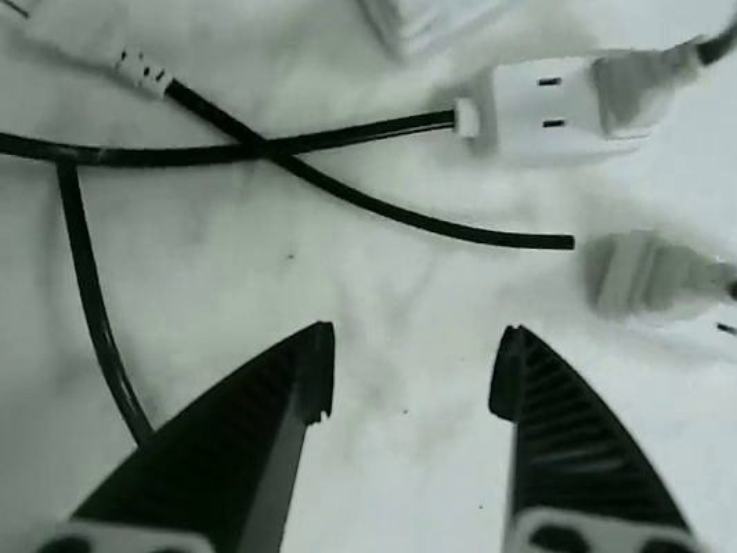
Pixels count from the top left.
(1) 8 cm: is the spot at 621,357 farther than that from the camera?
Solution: yes
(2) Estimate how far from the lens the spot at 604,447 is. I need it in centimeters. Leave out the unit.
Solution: 10
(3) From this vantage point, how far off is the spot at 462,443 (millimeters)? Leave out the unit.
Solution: 192
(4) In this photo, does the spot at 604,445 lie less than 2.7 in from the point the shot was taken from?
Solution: no
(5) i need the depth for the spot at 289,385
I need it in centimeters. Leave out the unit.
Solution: 12
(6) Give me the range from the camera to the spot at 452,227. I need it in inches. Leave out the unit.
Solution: 7
